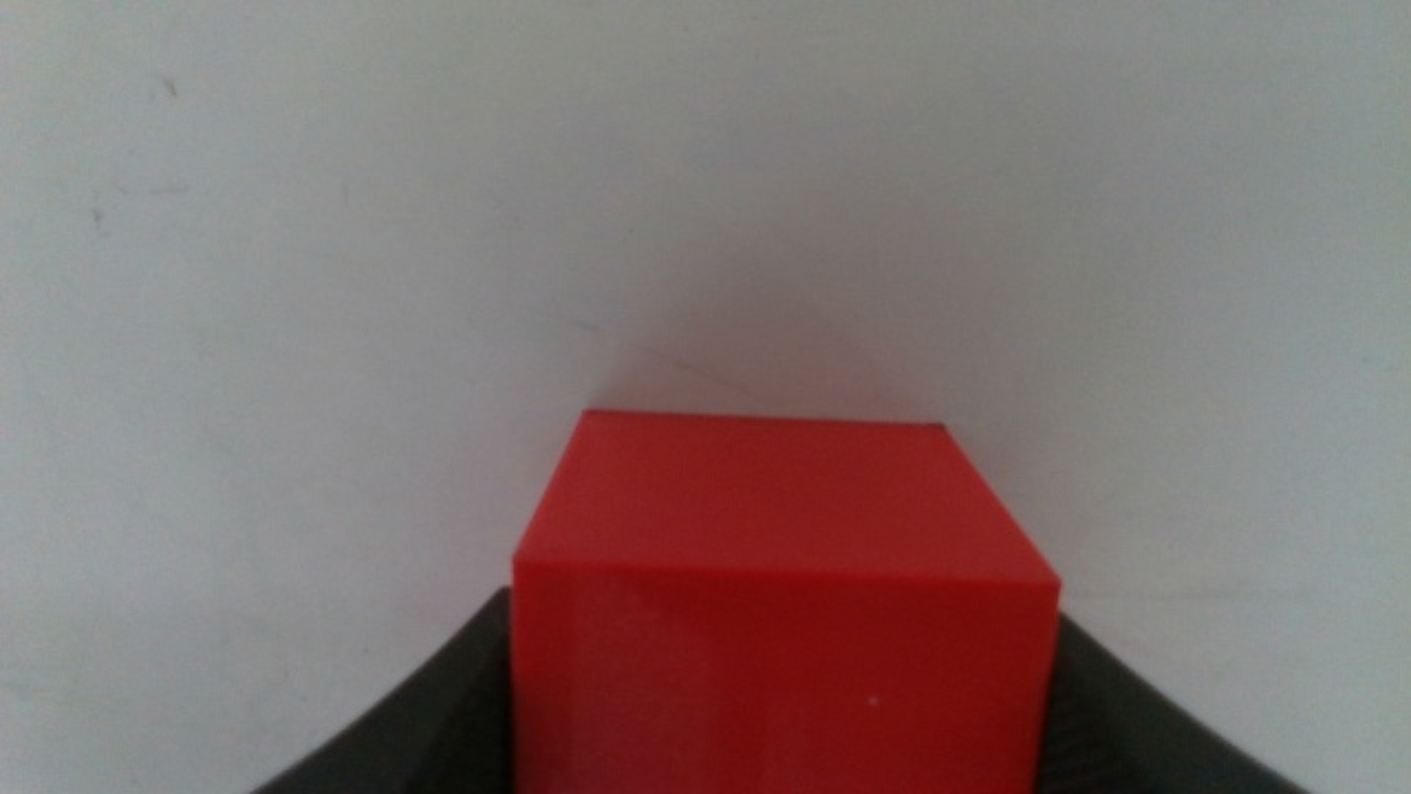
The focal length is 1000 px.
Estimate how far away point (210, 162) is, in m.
0.130
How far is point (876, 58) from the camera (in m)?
0.126
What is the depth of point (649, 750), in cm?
9.4
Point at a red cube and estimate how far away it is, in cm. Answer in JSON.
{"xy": [783, 596], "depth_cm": 9.0}
